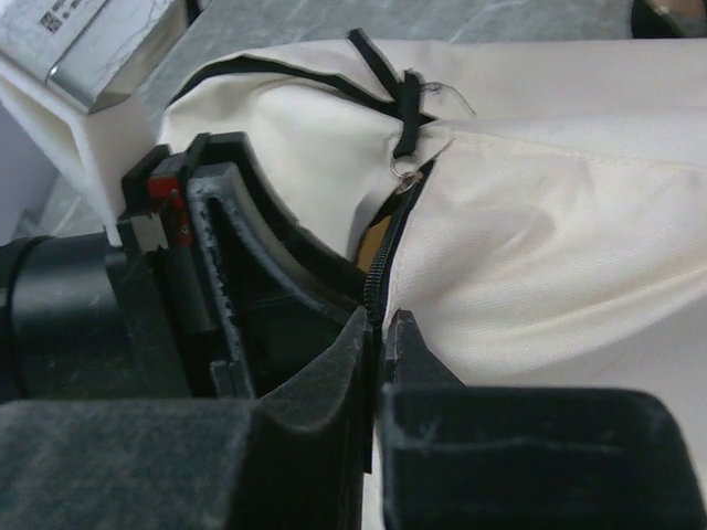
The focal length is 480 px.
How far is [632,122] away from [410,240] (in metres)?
0.10

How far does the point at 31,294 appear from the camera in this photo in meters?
0.14

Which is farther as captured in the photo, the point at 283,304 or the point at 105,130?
the point at 283,304

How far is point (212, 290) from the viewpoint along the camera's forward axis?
137 millimetres

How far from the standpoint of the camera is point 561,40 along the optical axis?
0.981ft

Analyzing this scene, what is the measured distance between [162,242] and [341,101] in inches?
5.47

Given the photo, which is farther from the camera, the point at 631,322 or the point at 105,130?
the point at 631,322

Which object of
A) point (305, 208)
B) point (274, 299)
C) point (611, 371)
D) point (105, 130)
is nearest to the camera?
point (105, 130)

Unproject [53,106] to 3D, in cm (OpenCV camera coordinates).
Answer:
(-6.6, -3.5, 11.2)

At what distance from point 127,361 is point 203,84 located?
16.6 cm

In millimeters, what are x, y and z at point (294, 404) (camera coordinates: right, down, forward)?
(-9, 22, 77)

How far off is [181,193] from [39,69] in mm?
39

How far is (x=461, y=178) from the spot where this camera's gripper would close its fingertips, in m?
0.07

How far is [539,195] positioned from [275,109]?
14.5 centimetres

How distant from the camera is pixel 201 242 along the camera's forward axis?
132mm

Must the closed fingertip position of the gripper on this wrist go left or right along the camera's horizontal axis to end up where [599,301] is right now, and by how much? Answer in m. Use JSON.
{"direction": "right", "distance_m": 0.078}

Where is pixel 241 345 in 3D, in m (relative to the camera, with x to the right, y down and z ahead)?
(-0.032, 0.023, 0.141)

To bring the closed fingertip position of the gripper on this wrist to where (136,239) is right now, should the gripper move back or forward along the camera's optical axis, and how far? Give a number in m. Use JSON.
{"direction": "back", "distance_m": 0.023}

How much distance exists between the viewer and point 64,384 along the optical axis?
5.63 inches

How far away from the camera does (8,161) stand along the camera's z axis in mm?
543

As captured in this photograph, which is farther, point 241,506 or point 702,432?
point 702,432

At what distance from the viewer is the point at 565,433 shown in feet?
0.10

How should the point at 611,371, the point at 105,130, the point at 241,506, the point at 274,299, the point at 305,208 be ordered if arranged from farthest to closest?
the point at 305,208 > the point at 611,371 > the point at 274,299 > the point at 105,130 > the point at 241,506

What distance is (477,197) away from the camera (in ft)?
0.58

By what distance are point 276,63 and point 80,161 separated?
0.15 meters

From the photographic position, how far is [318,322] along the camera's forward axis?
14.8 cm

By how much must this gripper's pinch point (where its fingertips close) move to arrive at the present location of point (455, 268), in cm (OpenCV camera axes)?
(2.5, -1.7, 1.4)
